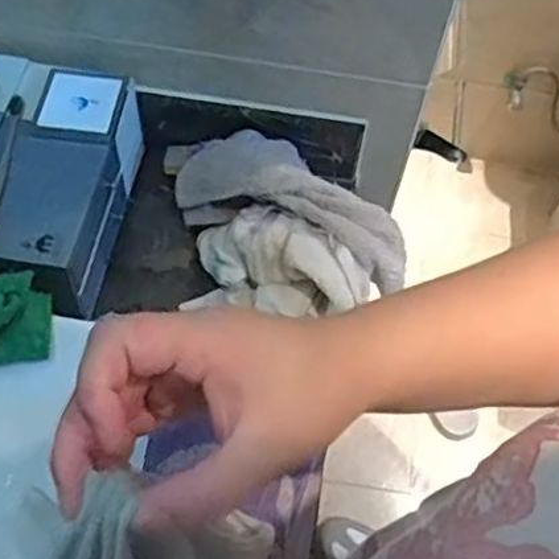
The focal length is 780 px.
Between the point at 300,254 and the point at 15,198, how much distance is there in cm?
29.4

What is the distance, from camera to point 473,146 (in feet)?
6.138

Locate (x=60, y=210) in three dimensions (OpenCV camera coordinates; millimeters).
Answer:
(-219, -70, 779)

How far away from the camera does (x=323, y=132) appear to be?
92.0 cm

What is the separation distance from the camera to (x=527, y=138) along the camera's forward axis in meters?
1.780

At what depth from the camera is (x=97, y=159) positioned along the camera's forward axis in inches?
31.99

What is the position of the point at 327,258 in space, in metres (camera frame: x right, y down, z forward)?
(0.050, -0.024, 0.825)

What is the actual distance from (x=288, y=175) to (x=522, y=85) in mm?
976

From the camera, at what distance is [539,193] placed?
1876mm

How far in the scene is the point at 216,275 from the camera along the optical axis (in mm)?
879

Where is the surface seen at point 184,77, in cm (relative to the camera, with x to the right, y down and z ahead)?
(-10.8, -23.1, 87.0)

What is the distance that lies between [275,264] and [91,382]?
1.850ft

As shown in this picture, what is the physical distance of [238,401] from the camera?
312mm

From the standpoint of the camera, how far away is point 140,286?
0.893 m

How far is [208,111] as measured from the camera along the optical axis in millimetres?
909

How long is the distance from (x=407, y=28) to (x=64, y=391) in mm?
496

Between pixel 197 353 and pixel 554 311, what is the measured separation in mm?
184
